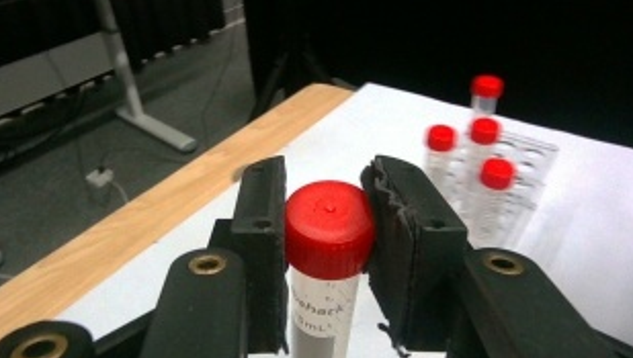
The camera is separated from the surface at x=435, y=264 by 0.08 meters.
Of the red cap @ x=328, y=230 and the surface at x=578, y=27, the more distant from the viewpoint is the surface at x=578, y=27.
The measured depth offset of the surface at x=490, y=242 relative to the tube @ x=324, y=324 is 0.21 meters.
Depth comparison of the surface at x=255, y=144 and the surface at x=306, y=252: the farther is the surface at x=255, y=144.
